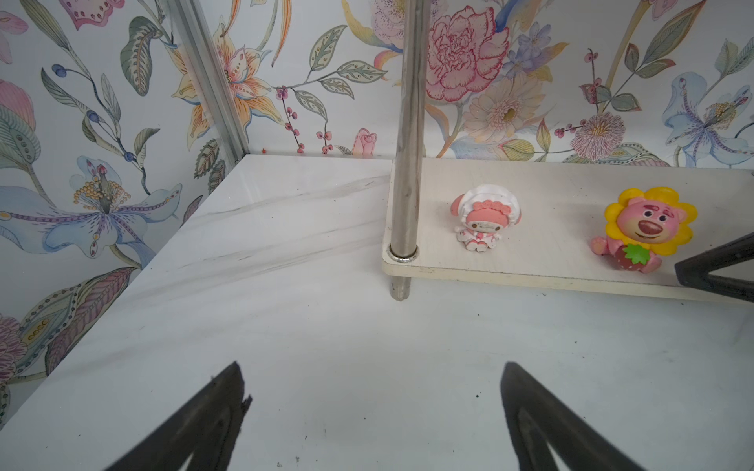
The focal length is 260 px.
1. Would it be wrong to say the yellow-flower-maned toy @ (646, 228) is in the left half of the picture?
Yes
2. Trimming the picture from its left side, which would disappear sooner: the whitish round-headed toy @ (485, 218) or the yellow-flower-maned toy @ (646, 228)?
The whitish round-headed toy
